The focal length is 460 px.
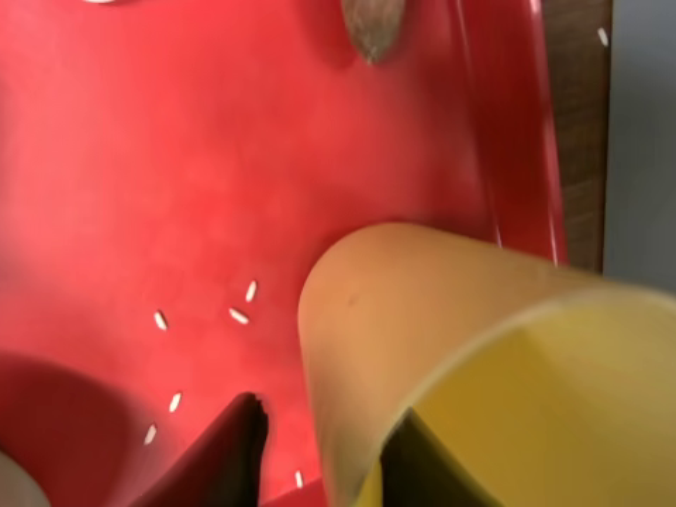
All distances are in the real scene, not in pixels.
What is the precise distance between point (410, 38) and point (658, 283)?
0.390 feet

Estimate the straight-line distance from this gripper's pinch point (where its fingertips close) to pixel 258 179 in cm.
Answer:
6.8

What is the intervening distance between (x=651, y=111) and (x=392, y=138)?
83mm

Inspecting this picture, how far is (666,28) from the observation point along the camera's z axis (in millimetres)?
135

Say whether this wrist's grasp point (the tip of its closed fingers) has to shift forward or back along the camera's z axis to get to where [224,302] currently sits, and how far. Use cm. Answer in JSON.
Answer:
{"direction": "forward", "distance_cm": 4.3}

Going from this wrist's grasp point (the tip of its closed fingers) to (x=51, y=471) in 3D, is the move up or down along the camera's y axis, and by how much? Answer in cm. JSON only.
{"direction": "down", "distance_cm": 3.3}

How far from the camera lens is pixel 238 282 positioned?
0.450 feet

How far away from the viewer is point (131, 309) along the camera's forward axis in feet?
0.427

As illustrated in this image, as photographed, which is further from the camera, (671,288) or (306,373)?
(671,288)

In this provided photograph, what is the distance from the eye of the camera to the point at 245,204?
131 millimetres

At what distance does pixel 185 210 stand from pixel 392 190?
2.46 inches

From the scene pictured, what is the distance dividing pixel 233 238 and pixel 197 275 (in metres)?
0.015

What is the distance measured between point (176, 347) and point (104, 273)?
0.100 feet

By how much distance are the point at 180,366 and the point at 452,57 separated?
125mm

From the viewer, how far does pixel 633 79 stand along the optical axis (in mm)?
149

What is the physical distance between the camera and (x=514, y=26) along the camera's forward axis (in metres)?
0.131

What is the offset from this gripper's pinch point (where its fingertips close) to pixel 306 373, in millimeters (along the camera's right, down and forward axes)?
(-5, 0, 34)

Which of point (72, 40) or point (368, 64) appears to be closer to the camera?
point (72, 40)

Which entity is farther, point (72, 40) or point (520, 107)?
point (520, 107)

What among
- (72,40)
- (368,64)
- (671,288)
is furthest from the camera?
(671,288)

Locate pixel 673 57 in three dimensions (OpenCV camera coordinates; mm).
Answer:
(98, -57, 135)

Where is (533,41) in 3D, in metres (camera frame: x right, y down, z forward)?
(0.056, -0.062, 0.134)

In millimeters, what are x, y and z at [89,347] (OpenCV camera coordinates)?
(-72, 27, 130)

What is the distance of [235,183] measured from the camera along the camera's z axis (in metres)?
0.129

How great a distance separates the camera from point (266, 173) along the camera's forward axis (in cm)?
13.1

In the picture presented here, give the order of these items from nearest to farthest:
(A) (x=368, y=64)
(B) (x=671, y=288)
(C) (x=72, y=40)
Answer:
(C) (x=72, y=40)
(A) (x=368, y=64)
(B) (x=671, y=288)

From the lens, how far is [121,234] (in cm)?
12.4
